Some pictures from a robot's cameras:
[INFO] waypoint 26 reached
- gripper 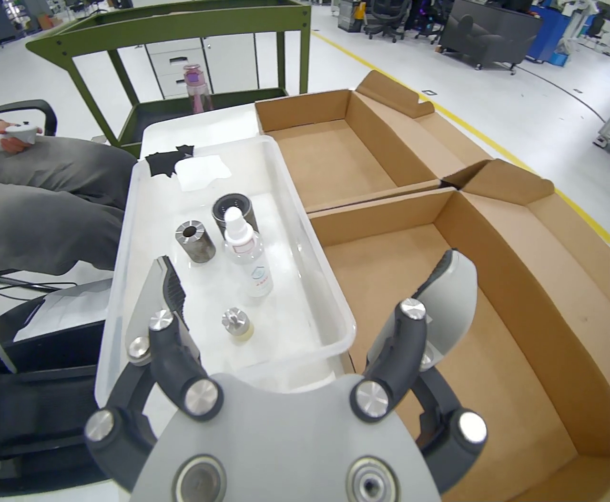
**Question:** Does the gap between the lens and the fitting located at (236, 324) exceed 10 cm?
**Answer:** yes

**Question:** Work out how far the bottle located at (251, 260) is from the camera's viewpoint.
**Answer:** about 22.4 cm

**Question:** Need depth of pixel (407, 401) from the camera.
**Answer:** about 22.4 cm

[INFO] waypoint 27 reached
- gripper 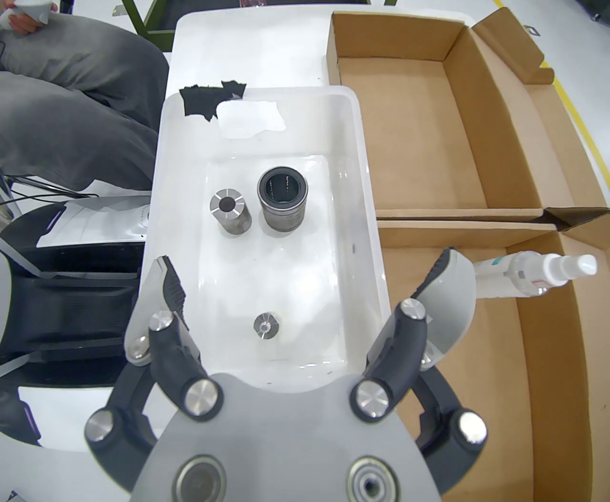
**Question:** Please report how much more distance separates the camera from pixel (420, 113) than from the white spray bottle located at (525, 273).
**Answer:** about 16.5 cm

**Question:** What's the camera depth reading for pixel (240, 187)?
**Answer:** about 30.9 cm

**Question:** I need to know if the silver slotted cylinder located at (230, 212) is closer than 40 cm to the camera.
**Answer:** yes

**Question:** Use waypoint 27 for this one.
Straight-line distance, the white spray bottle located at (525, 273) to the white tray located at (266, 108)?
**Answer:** about 29.1 cm

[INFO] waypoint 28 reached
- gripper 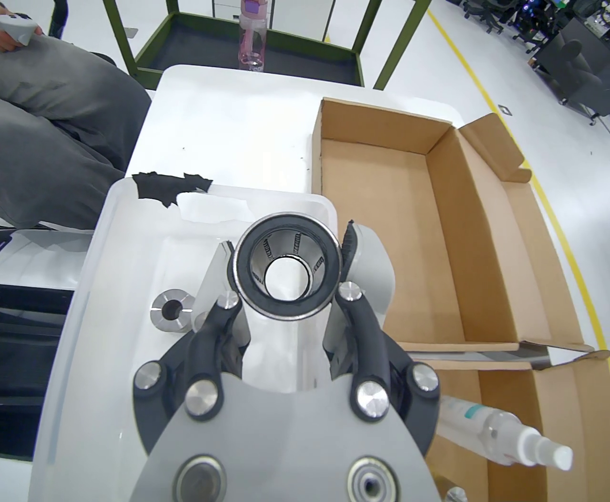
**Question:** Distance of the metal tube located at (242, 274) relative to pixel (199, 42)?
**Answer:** about 96.2 cm

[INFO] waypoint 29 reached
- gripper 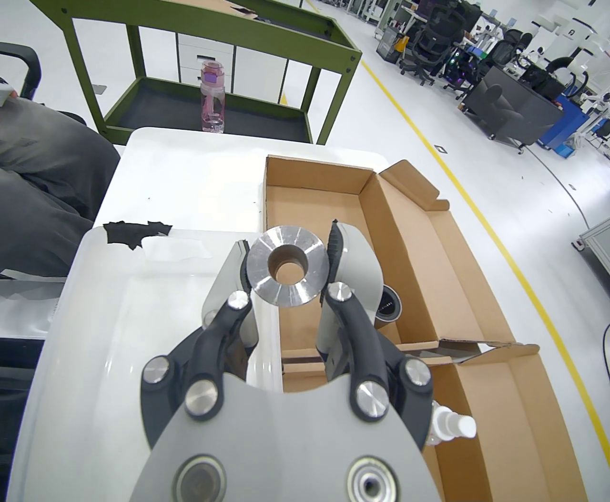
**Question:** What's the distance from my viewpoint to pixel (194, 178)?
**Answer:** about 42.5 cm

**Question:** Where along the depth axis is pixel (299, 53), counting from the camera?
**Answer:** about 51.9 cm

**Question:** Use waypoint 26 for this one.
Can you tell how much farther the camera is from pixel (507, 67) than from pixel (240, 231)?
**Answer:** about 265.1 cm

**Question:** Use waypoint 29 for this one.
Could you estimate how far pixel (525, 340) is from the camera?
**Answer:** about 116.2 cm

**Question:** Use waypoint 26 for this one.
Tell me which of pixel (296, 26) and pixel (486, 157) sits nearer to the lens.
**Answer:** pixel (486, 157)

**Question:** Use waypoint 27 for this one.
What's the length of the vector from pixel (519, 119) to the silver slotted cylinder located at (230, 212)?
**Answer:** about 39.7 cm

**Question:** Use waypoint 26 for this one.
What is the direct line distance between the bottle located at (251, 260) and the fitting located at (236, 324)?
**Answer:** about 7.5 cm

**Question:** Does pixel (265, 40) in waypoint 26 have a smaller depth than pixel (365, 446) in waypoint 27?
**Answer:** no

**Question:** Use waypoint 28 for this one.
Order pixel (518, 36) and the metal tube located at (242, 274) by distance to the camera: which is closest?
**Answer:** the metal tube located at (242, 274)

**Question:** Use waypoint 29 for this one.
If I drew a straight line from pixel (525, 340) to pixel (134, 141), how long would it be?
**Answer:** about 188.7 cm

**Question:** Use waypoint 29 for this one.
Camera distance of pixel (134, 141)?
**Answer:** about 44.4 cm

